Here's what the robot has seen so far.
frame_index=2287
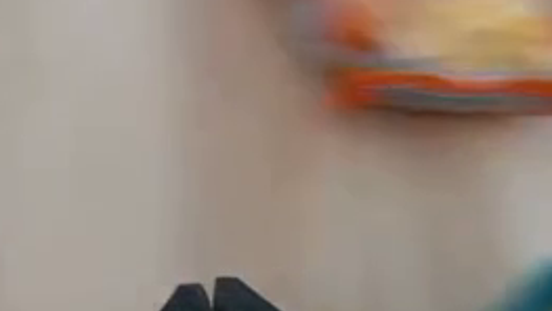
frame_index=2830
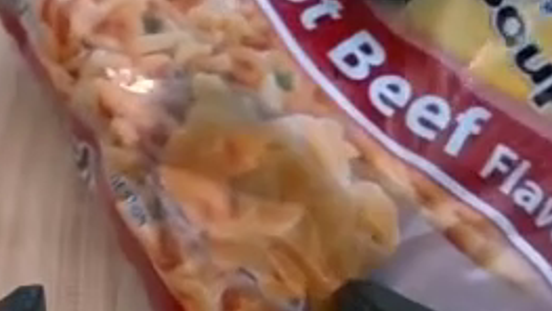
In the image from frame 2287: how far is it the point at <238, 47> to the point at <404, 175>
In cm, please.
Looks like 8.2 cm.

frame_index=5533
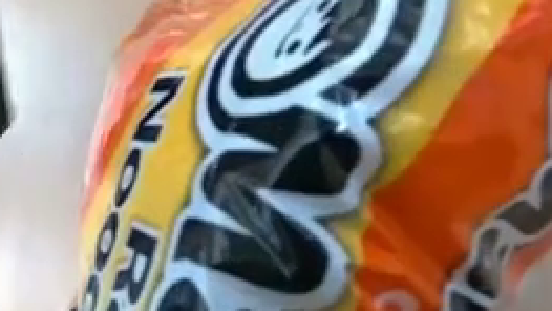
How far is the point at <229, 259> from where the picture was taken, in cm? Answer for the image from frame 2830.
About 10.3 cm from the camera.

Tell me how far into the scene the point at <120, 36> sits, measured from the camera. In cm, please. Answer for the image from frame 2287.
25.7 cm, roughly.

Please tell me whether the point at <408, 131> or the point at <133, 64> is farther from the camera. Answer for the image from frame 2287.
The point at <408, 131>.

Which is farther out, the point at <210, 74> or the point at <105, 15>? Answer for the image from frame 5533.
The point at <105, 15> lies farther out.

